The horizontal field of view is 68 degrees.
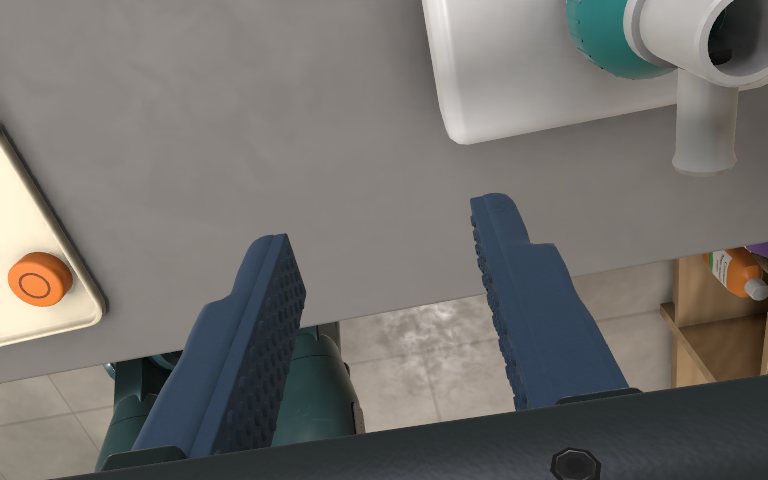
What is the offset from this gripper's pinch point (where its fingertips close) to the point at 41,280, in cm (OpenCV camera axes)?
(-21.3, 2.3, 20.1)

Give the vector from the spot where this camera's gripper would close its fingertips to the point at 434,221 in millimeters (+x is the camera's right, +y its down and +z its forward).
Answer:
(31, -13, 199)

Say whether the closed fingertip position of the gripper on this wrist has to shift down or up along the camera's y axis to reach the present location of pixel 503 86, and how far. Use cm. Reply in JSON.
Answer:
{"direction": "up", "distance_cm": 7.0}

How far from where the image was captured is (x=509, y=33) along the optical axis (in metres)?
0.242

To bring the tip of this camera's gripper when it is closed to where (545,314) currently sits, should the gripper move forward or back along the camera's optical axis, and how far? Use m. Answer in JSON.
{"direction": "back", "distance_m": 0.056}

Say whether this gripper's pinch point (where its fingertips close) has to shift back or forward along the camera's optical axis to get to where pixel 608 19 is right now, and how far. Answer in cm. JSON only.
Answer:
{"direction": "forward", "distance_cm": 3.7}

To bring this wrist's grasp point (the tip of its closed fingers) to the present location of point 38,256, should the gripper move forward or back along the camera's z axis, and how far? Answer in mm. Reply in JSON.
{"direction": "forward", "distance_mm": 202}

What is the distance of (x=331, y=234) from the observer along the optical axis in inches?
14.04

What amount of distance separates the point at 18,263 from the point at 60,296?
0.101 ft

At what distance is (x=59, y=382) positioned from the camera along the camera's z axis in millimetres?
1529

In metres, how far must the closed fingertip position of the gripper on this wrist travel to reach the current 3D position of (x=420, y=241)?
0.207

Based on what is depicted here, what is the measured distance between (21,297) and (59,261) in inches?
1.30

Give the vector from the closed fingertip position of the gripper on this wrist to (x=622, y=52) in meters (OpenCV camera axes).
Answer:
(0.081, -0.066, 0.041)

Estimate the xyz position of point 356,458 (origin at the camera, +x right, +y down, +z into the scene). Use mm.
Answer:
(-3, 24, 63)

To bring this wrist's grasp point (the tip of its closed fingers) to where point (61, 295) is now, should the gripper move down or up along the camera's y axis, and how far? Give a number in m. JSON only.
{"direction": "down", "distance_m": 0.033}

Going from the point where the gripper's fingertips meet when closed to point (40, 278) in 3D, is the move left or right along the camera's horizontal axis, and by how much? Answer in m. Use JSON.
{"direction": "left", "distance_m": 0.213}

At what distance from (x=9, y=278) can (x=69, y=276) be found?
0.033 metres

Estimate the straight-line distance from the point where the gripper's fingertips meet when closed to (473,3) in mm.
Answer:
135

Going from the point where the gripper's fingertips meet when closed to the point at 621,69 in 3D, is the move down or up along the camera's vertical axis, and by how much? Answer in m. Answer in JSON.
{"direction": "up", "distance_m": 0.063}

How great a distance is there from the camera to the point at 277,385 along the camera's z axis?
0.400 ft
